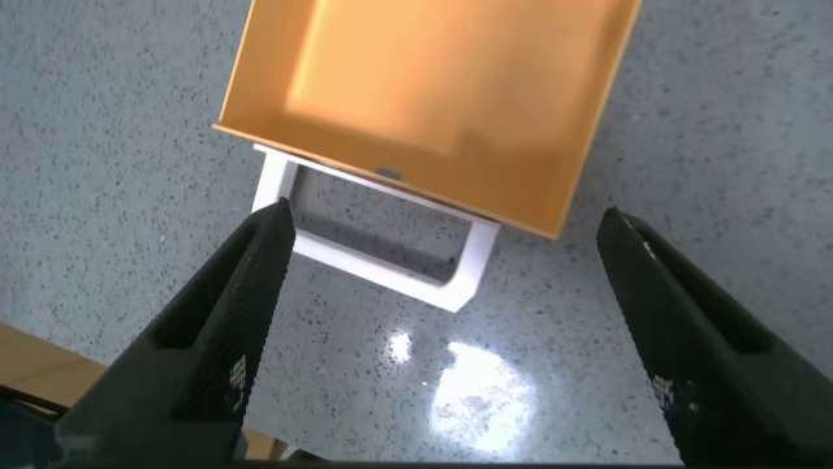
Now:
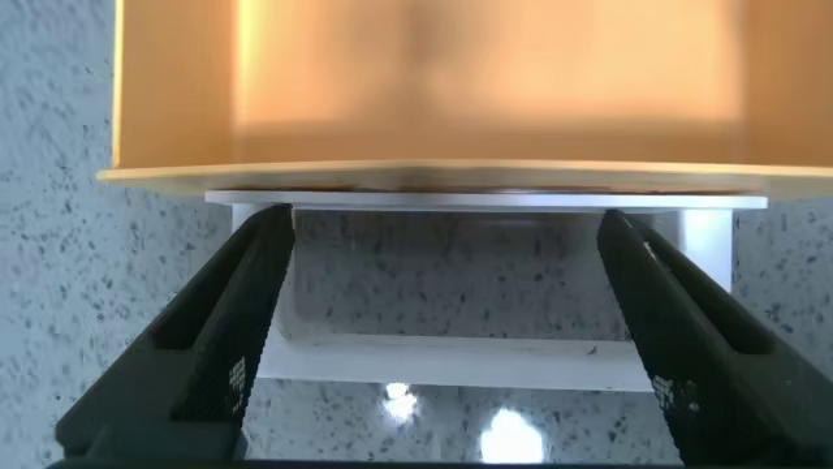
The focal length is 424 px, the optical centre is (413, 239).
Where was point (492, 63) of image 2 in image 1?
[449, 54]
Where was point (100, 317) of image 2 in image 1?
[201, 141]
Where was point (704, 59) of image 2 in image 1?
[575, 84]
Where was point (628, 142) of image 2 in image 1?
[510, 121]
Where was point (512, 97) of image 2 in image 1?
[453, 77]
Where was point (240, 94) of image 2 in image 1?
[306, 36]
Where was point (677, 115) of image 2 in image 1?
[545, 113]
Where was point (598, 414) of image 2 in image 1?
[447, 276]
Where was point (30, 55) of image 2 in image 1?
out of view
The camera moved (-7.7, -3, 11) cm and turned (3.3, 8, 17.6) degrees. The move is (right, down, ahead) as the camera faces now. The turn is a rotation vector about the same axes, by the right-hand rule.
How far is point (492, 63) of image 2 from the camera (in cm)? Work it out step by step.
Same point in image 1: (449, 54)
Lens distortion: small
With the camera's turn undone = (449, 54) rotated by (-3.3, -8, -17.6) degrees = (337, 88)
Parallax in x = 337 - 492 = -155 px
Pixels from centre = 337 - 413 = -76 px
Depth = (focal length * move right - pixels from centre * move ahead) / parallax = (424 * (-7.7) - (-76) * 11) / (-155) = (-3264.8 - (-836)) / (-155) = -2428.8 / (-155) = 15.7 cm
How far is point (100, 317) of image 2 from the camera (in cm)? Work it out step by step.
Same point in image 1: (201, 141)
Lens distortion: small
With the camera's turn undone = (201, 141) rotated by (-3.3, -8, -17.6) degrees = (105, 242)
Parallax in y = 242 - 317 = -75 px
Pixels from centre = 242 - 239 = 3 px
Depth = (focal length * move down - pixels from centre * move ahead) / parallax = (424 * (-3) - 3 * 11) / (-75) = (-1272 - 33) / (-75) = -1305 / (-75) = 17.4 cm
